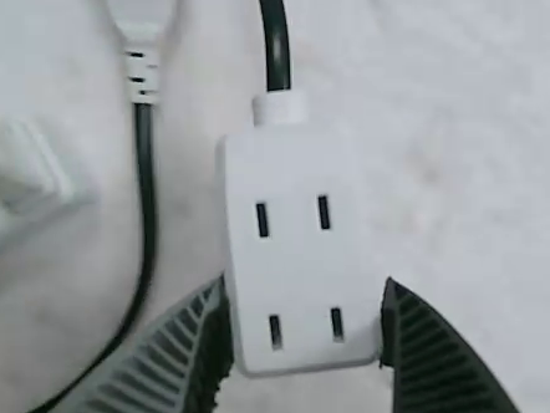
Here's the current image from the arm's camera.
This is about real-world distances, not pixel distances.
The vector from point (541, 356) to point (131, 210) has a length of 13.3 cm.
As the crow flies, point (458, 49) to point (195, 228) is 9.4 cm.
The range from the camera to point (407, 59) is 16.4 cm.
The scene depth at point (332, 11) is 16.4 cm.
The z-distance from the camera to point (541, 356) is 17.1 cm.
From the viewpoint of this photo, point (195, 228) is 17.2 cm away.
By my estimate, point (131, 210) is 17.3 cm from the camera.
